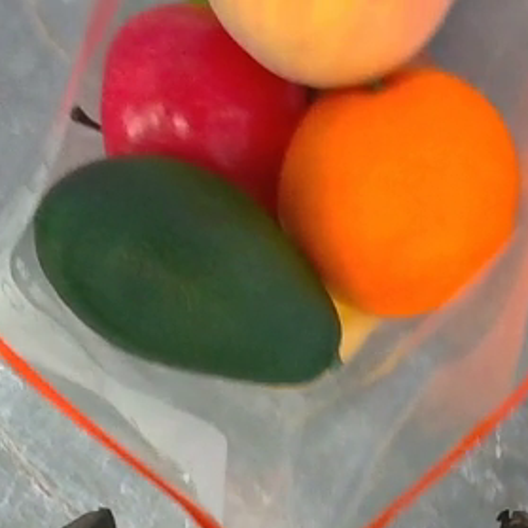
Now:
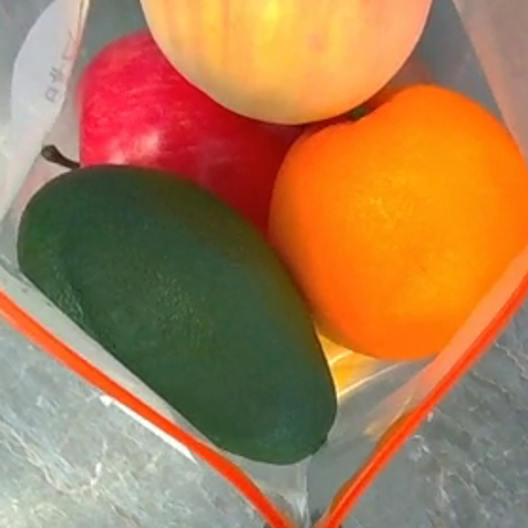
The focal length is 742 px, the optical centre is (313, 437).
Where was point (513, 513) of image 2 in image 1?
out of view
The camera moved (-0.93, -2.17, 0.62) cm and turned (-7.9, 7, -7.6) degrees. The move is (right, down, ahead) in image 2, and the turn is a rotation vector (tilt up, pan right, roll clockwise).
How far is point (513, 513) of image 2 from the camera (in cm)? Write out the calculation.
In image 1: out of view, so can't triangulate
Depth by eye ≈ 35.9 cm
